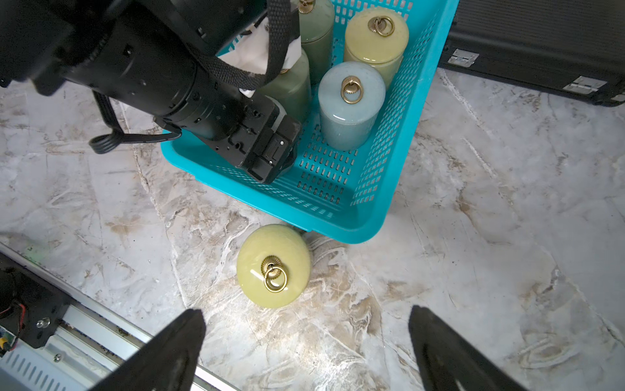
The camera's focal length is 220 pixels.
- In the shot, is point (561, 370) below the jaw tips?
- Yes.
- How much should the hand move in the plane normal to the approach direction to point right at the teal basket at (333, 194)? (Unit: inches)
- Move the gripper 1.4 inches to the right and 2.3 inches down.
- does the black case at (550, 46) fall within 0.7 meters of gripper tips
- yes
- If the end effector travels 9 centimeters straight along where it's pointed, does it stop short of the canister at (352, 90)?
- yes
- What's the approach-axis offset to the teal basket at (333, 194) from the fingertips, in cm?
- Still 23.0 centimeters.
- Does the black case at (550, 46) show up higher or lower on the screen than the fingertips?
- In the photo, the black case at (550, 46) appears higher than the fingertips.
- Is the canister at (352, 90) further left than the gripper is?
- no
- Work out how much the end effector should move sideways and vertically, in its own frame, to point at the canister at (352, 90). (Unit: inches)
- To line the gripper up with the canister at (352, 90) in its own frame, it should move 1.9 inches to the right and 2.9 inches up.
